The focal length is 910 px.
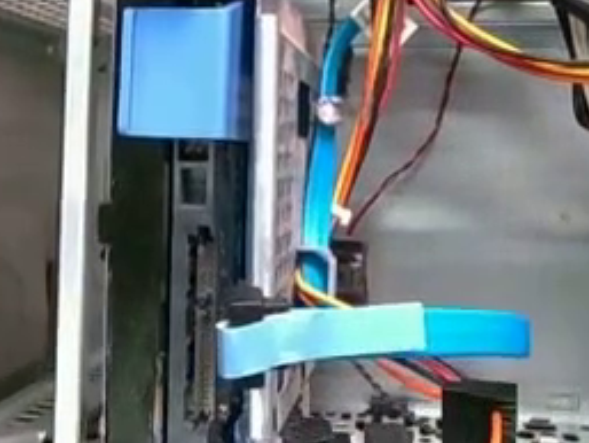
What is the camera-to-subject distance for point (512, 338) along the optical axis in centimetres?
18.5

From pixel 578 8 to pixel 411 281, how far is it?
123mm

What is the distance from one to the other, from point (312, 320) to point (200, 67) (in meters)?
0.054

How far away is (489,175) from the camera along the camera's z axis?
0.325 metres

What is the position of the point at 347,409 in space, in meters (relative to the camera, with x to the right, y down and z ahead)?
(0.018, 0.065, 0.326)

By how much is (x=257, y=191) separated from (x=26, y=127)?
0.488ft

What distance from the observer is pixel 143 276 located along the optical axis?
186 mm

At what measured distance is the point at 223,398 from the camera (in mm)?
193

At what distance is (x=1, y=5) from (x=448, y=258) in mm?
174

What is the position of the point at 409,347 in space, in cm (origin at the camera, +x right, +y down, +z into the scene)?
(2.2, 2.4, 18.0)

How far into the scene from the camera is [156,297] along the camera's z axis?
0.611ft

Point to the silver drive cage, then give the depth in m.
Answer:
(81,230), 0.187 m

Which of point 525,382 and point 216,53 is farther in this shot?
point 525,382

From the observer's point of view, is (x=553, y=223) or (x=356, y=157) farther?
(x=553, y=223)

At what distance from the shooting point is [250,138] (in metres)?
0.192

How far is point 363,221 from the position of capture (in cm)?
33.1

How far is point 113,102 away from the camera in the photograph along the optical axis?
184 mm

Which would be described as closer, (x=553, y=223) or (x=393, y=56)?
(x=393, y=56)
